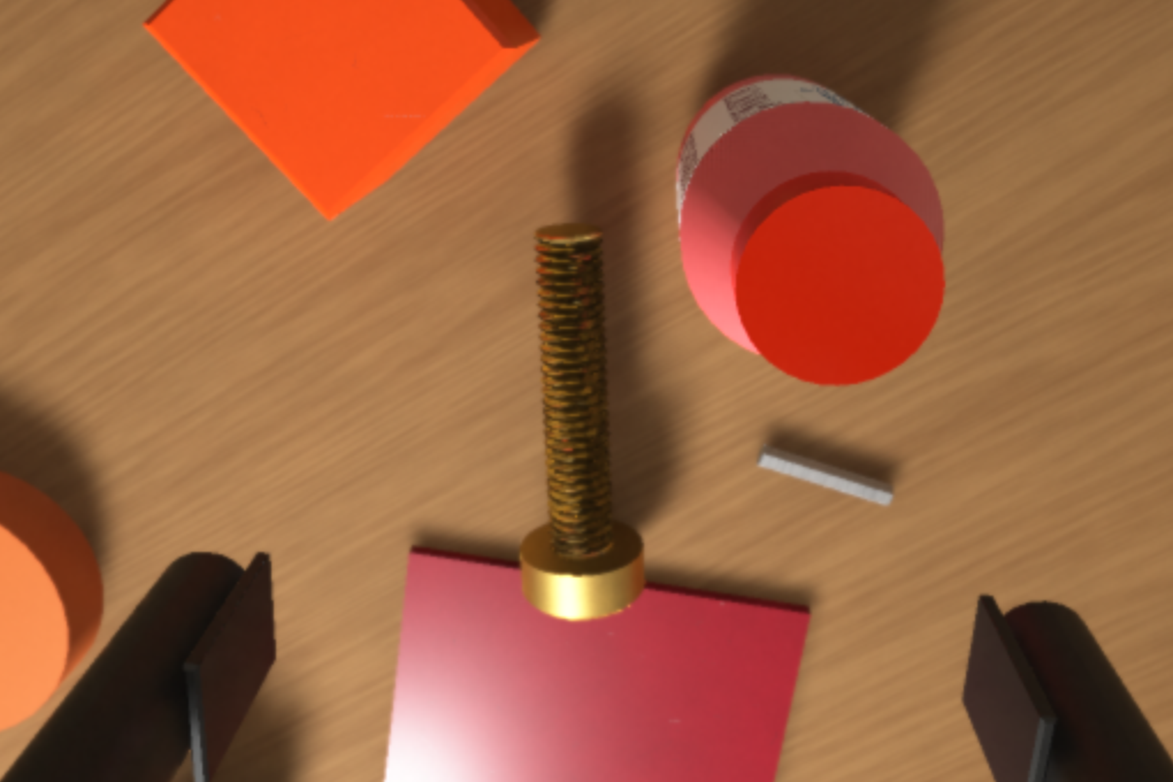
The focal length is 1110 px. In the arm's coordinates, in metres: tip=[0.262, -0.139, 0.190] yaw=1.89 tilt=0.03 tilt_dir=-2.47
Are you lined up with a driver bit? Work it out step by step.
Driver bit: pixel (824, 474)
Spot straight below the gripper: (639, 331)
Offset right in the picture ≈ 0.048 m
Offset up in the picture ≈ -0.034 m
Picture right, in the arm's axes = (cos(yaw), sin(yaw)) = (cos(1.89), sin(1.89)) = (-0.314, 0.949)
Picture up, in the arm's axes = (-sin(yaw), cos(yaw)) = (-0.949, -0.314)
Move = offset right · picture right + offset up · picture up = 0.048 · (-0.314, 0.949) + (-0.034) · (-0.949, -0.314) = (0.017, 0.056) m
New position = tip + move = (0.262, -0.139) + (0.017, 0.056) = (0.279, -0.083) m
Distance to move = √(0.017² + 0.056²) = 0.059 m
Lined up (within 0.02 m)? 0.059 ≥ 0.02, so no
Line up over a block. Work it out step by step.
Block: pixel (341, 24)
Spot straight below the gripper: (639, 331)
Offset right in the picture ≈ -0.058 m
Offset up in the picture ≈ 0.072 m
Picture right, in the arm's axes = (cos(yaw), sin(yaw)) = (cos(1.89), sin(1.89)) = (-0.314, 0.949)
Picture up, in the arm's axes = (-sin(yaw), cos(yaw)) = (-0.949, -0.314)
Move = offset right · picture right + offset up · picture up = -0.058 · (-0.314, 0.949) + 0.072 · (-0.949, -0.314) = (-0.050, -0.078) m
New position = tip + move = (0.262, -0.139) + (-0.050, -0.078) = (0.212, -0.217) m
Distance to move = √((-0.050)² + (-0.078)²) = 0.093 m
Already lined up (within 0.02 m)? 0.093 ≥ 0.02, so no
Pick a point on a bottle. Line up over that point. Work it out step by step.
Bottle: pixel (808, 231)
Spot straight below the gripper: (639, 331)
Offset right in the picture ≈ 0.024 m
Offset up in the picture ≈ 0.049 m
Picture right, in the arm's axes = (cos(yaw), sin(yaw)) = (cos(1.89), sin(1.89)) = (-0.314, 0.949)
Picture up, in the arm's axes = (-sin(yaw), cos(yaw)) = (-0.949, -0.314)
Move = offset right · picture right + offset up · picture up = 0.024 · (-0.314, 0.949) + 0.049 · (-0.949, -0.314) = (-0.054, 0.007) m
New position = tip + move = (0.262, -0.139) + (-0.054, 0.007) = (0.208, -0.132) m
Distance to move = √((-0.054)² + 0.007²) = 0.054 m
Already lined up (within 0.02 m)? 0.054 ≥ 0.02, so no
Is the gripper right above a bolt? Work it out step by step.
Bolt: pixel (580, 532)
Spot straight below the gripper: (639, 331)
Offset right in the picture ≈ -0.011 m
Offset up in the picture ≈ -0.044 m
Picture right, in the arm's axes = (cos(yaw), sin(yaw)) = (cos(1.89), sin(1.89)) = (-0.314, 0.949)
Picture up, in the arm's axes = (-sin(yaw), cos(yaw)) = (-0.949, -0.314)
Move = offset right · picture right + offset up · picture up = -0.011 · (-0.314, 0.949) + (-0.044) · (-0.949, -0.314) = (0.045, 0.003) m
New position = tip + move = (0.262, -0.139) + (0.045, 0.003) = (0.307, -0.136) m
Distance to move = √(0.045² + 0.003²) = 0.045 m
Lined up (within 0.02 m)? 0.045 ≥ 0.02, so no
